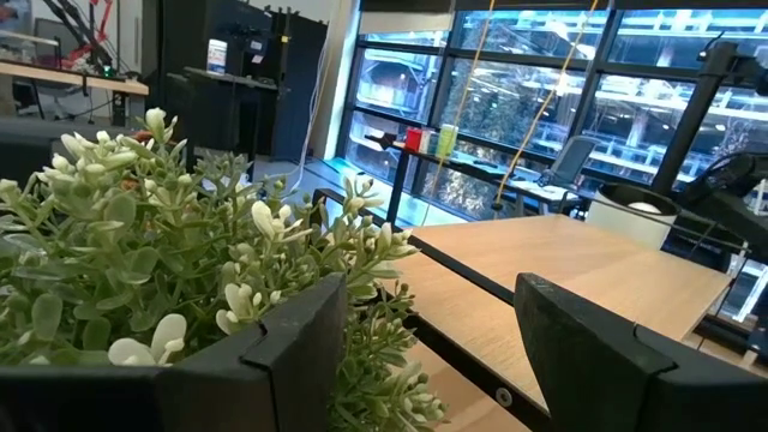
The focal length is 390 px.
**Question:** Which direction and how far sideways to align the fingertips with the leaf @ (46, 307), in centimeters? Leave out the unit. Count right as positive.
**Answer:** -9.8

